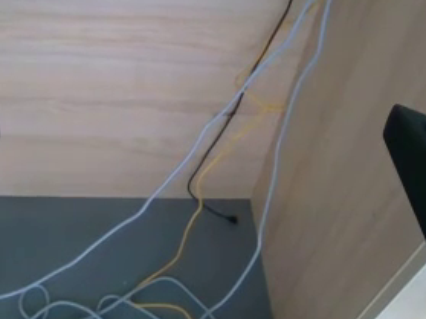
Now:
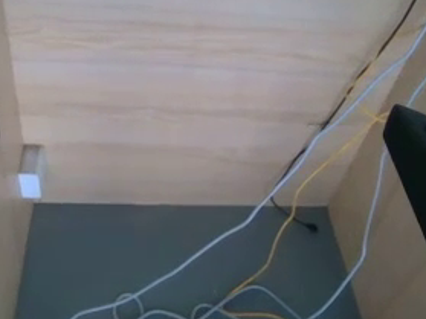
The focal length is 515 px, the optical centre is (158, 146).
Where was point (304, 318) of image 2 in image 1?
[209, 309]
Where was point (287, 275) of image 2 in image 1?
[200, 267]
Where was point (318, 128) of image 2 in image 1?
[223, 119]
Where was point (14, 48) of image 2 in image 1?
out of view
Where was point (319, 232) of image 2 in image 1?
[239, 225]
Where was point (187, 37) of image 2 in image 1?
[74, 26]
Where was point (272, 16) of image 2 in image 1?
[156, 4]
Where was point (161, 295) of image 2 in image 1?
[66, 285]
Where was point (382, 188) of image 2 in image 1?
[280, 177]
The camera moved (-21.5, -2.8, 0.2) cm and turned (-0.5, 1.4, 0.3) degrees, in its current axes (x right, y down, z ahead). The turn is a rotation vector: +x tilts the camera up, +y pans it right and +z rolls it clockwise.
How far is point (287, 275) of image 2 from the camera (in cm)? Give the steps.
In image 1: (200, 267)
Lens distortion: small
With the camera's turn undone = (200, 267) rotated by (0.5, -1.4, -0.3) degrees = (188, 262)
Parallax in x = 188 - 287 = -99 px
Pixels from centre = 188 - 158 = 30 px
Depth = (focal length * move right - pixels from centre * move ahead) / parallax = (515 * (-21.5) - 30 * 0.2) / (-99) = (-11072.5 - 6) / (-99) = -11078.5 / (-99) = 111.9 cm
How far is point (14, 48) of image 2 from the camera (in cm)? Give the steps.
In image 1: out of view, so can't triangulate
Depth by eye ≈ 86.4 cm
